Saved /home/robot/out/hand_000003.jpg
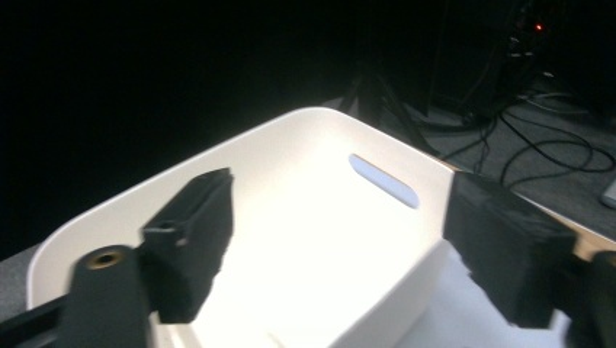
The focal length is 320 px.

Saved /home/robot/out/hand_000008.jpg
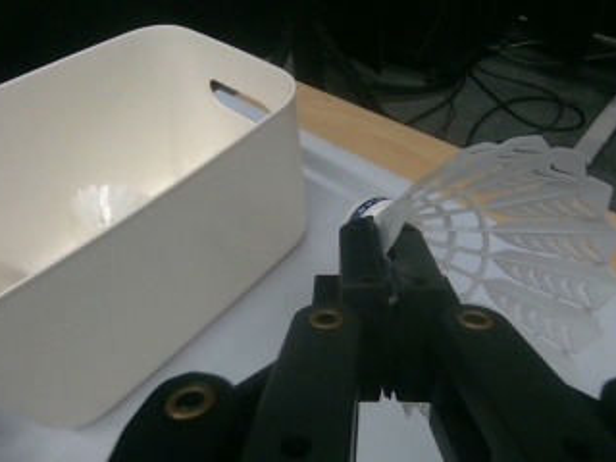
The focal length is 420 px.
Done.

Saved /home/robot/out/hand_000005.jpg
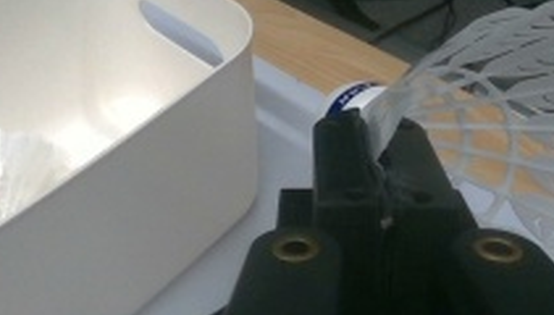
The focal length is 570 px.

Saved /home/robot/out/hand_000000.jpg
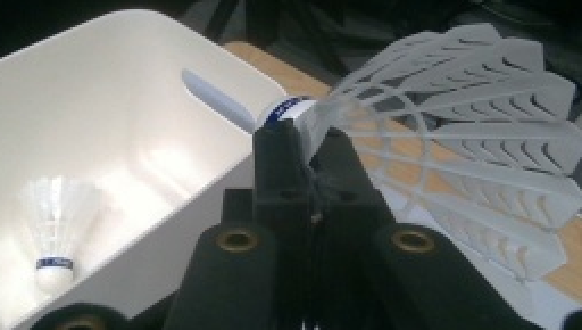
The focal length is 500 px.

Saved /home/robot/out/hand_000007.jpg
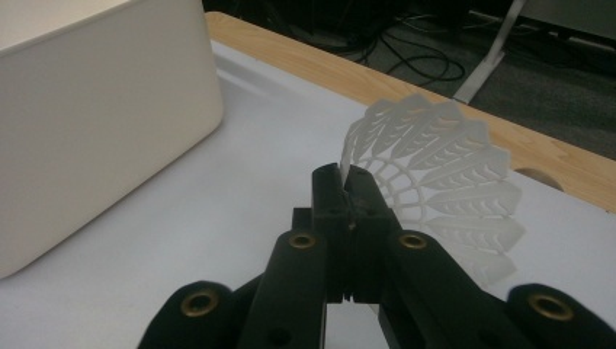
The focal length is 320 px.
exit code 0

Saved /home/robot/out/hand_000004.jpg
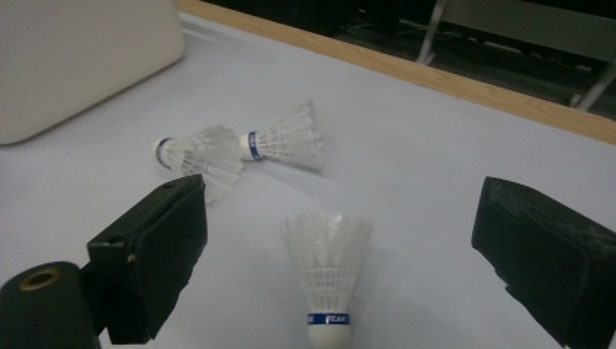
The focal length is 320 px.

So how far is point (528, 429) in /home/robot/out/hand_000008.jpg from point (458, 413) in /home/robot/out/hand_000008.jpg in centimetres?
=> Straight line: 1.8 cm.
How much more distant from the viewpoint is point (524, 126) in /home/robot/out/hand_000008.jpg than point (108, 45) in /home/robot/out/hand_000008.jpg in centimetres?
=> Depth difference is 105.9 cm.
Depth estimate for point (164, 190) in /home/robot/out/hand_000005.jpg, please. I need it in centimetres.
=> Around 29.1 cm.
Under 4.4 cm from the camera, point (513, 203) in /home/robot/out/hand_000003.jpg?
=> Nope
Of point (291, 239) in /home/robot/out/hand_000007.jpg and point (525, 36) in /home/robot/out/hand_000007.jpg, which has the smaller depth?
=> It looks like point (291, 239) in /home/robot/out/hand_000007.jpg is nearer.
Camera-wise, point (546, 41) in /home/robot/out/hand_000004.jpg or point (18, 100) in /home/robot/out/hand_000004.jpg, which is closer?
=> It's point (18, 100) in /home/robot/out/hand_000004.jpg.
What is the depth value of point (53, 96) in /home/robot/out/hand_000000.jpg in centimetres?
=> Its depth is about 35.1 cm.
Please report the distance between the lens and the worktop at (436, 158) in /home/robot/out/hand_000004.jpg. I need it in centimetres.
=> The camera is 31.7 cm from the worktop at (436, 158) in /home/robot/out/hand_000004.jpg.
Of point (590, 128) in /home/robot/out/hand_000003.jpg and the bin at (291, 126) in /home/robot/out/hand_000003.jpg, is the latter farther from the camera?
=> Nope
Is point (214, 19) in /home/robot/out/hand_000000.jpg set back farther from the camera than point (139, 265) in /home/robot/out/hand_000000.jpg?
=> Yep
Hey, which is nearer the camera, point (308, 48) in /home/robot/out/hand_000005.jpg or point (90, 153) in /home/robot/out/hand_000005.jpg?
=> Point (90, 153) in /home/robot/out/hand_000005.jpg is in front.
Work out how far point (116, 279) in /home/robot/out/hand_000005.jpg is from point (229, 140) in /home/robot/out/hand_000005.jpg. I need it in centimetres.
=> About 9.3 cm apart.
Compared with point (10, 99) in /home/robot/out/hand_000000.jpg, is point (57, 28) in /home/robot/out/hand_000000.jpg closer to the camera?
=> Nope
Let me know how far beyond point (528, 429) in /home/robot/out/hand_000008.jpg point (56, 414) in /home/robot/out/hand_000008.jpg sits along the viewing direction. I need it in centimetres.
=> Roughly 21.4 cm.
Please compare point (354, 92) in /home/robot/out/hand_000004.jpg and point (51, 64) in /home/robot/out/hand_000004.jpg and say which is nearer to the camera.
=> Point (51, 64) in /home/robot/out/hand_000004.jpg is closest.
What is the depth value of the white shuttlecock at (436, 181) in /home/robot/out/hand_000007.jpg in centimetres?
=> It's about 15.8 cm away.
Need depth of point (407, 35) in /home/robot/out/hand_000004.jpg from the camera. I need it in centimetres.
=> The depth is 190.4 cm.
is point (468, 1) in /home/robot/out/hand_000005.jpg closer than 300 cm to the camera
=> Yep
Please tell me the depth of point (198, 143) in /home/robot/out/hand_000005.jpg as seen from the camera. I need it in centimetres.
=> Somewhere near 29.1 cm.
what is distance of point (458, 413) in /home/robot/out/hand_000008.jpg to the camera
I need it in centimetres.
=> Close to 6.5 cm.
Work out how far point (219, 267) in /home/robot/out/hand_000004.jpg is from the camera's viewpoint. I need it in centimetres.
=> Somewhere near 23.1 cm.
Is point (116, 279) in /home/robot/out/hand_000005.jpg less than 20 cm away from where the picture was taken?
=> Nope
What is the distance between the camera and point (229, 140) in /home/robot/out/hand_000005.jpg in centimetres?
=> About 31.3 cm from the camera.
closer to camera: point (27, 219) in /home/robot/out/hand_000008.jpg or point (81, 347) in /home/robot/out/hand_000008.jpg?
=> Point (81, 347) in /home/robot/out/hand_000008.jpg is in front.
